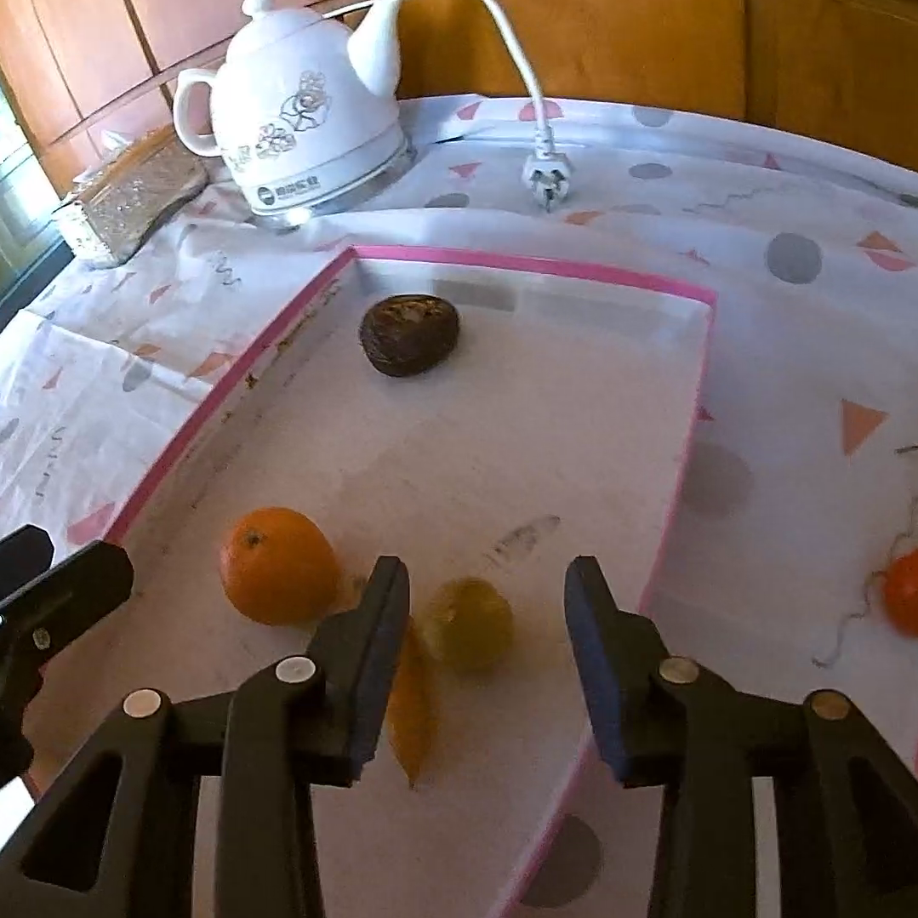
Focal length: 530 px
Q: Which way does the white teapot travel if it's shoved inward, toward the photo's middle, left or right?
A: right
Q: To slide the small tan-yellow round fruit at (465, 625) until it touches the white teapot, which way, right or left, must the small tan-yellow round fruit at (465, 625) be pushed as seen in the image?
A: left
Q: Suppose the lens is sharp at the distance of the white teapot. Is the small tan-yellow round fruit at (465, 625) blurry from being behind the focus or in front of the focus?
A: in front of the focus
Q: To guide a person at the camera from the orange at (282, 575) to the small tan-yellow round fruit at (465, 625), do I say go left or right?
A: right
